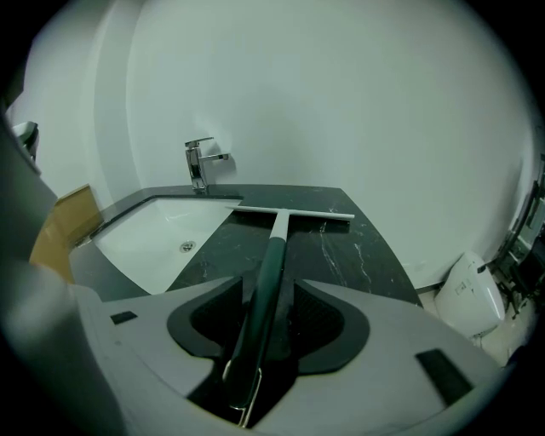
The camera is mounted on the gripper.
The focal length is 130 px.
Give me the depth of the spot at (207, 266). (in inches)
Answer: That's 5.8 inches.
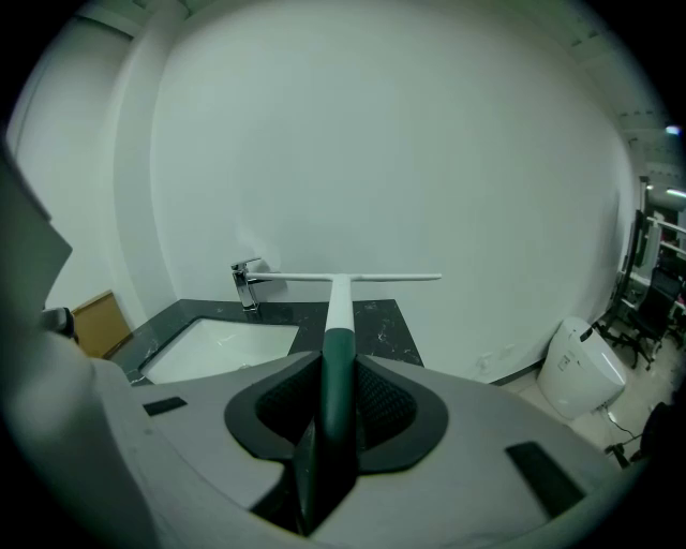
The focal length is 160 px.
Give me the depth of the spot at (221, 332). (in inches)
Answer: That's 18.9 inches.
